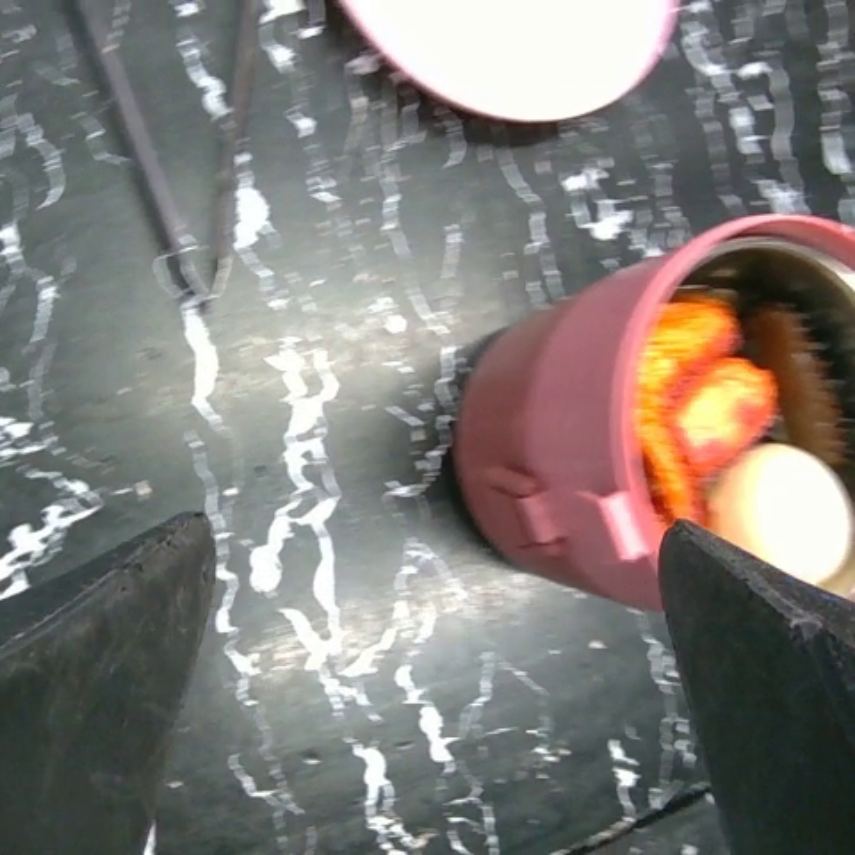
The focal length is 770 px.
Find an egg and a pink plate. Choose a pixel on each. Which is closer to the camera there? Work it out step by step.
Egg: pixel (777, 503), depth ≈ 28.3 cm
Pink plate: pixel (524, 61), depth ≈ 39.7 cm
Comparison: 28.3 < 39.7
Closer to the camera: egg
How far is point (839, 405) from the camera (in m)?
0.308
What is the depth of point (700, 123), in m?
0.450
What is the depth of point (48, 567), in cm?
32.1
